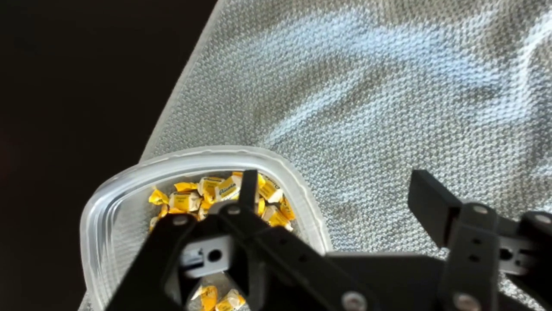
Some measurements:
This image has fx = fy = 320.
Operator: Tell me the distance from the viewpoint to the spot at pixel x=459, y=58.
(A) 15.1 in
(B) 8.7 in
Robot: (B)
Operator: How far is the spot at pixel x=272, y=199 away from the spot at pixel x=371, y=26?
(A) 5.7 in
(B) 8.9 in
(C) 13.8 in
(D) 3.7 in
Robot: (A)
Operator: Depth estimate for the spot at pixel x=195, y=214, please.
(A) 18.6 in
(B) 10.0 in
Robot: (B)
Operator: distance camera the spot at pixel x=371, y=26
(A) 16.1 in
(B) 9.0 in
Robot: (B)
